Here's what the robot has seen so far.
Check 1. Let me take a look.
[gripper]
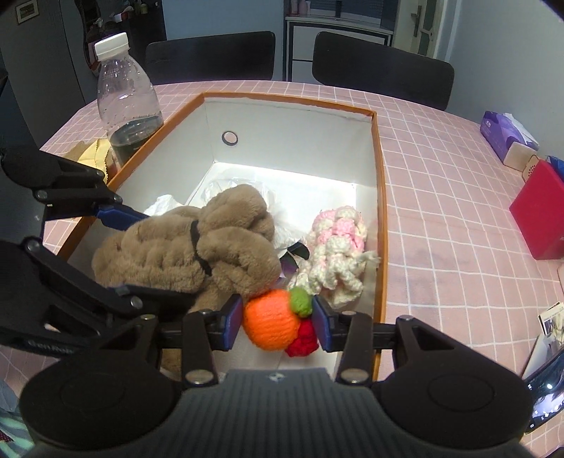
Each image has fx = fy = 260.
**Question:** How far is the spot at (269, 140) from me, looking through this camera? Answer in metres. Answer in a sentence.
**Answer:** That's 0.330 m.

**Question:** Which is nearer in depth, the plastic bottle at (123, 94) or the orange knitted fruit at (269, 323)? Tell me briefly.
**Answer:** Should be the orange knitted fruit.

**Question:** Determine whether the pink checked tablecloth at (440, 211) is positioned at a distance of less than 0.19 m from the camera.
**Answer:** No

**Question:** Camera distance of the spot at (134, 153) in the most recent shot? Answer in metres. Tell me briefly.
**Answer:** About 0.227 m.

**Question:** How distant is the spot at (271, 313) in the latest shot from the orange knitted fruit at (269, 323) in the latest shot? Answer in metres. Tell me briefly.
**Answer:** Around 0.006 m.

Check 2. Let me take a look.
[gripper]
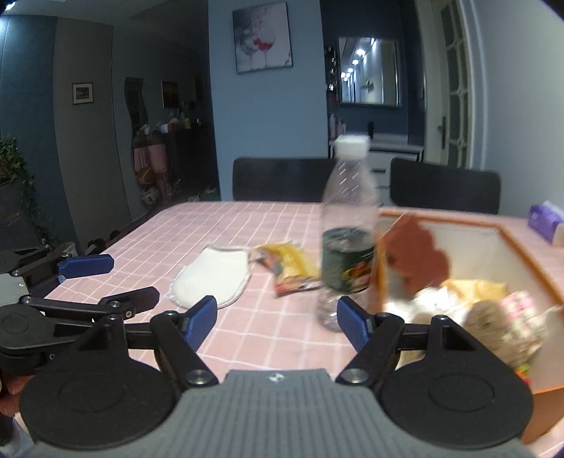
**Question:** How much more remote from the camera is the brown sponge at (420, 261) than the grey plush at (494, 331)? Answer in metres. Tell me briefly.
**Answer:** About 0.172 m further away.

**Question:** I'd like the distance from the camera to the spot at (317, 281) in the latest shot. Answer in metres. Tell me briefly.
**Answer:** 0.397 m from the camera.

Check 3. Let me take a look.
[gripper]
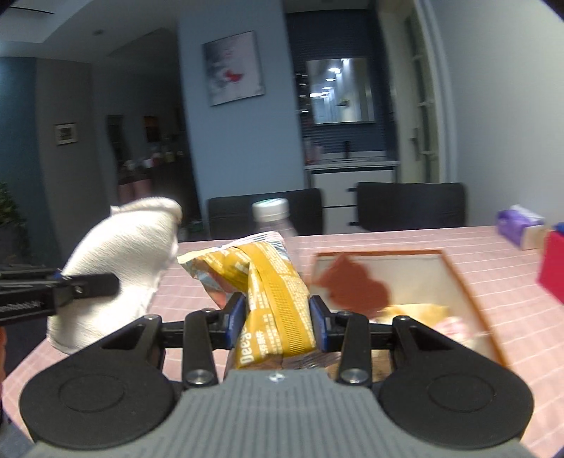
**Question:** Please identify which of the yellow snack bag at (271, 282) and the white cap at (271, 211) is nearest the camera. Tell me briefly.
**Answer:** The yellow snack bag.

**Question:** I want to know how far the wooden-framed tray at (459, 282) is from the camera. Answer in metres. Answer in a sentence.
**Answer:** The wooden-framed tray at (459, 282) sits about 0.303 m away.

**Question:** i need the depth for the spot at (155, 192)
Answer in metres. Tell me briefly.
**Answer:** Roughly 2.992 m.

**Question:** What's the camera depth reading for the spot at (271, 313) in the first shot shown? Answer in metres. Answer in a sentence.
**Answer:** The depth is 0.143 m.

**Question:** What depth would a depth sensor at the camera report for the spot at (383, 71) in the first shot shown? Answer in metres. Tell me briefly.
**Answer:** Depth: 0.583 m.

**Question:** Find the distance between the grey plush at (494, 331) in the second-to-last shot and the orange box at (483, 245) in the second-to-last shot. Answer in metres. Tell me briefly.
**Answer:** Estimated: 0.236 m.

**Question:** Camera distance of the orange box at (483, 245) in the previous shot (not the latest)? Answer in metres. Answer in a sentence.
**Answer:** I'd estimate 0.326 m.

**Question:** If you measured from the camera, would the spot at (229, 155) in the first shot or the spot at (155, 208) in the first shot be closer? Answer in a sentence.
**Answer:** The spot at (155, 208) in the first shot is closer to the camera.

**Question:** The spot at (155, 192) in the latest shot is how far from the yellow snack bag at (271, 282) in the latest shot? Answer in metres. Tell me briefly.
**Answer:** About 3.291 m, straight-line.

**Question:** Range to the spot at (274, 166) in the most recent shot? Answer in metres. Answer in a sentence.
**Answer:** It's about 2.060 m away.

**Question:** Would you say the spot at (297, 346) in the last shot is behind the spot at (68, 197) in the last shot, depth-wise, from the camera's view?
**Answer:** No

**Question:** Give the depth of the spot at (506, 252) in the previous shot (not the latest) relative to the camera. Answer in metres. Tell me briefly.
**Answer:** Looks like 0.280 m.

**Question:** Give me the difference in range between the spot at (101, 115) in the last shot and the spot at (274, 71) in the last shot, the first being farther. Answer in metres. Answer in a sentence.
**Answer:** The spot at (101, 115) in the last shot is 0.433 m farther back.

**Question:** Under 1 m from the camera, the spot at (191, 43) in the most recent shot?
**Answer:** No

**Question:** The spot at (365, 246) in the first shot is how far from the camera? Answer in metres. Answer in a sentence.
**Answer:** I'd say 0.200 m.

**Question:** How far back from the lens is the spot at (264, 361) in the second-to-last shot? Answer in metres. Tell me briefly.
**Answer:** 0.276 m.

